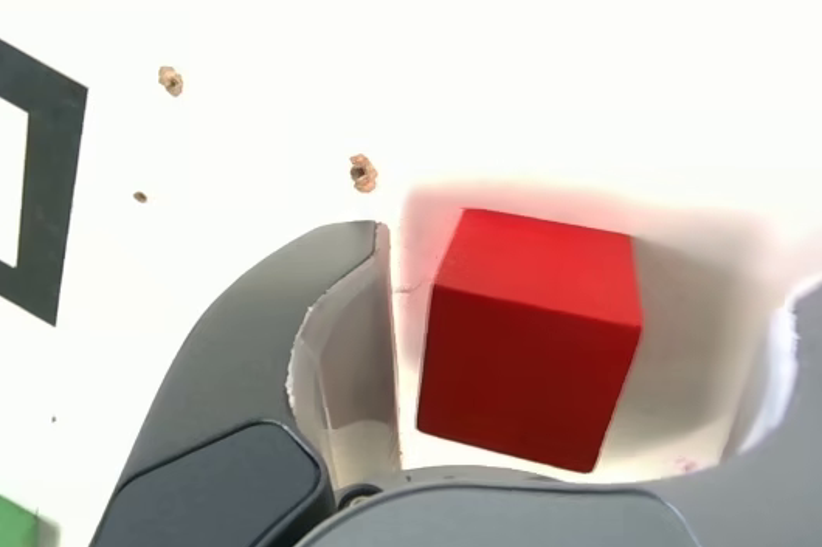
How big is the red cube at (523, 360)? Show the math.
Real span ≈ 5.4 cm
Opposite edges: (502, 452), (557, 224)
Span in the image = sqrt((557 - 502)^2 + (452 - 224)^2) = 235 px
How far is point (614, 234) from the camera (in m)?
0.142
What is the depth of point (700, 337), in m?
0.150
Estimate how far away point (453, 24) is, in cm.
13.1
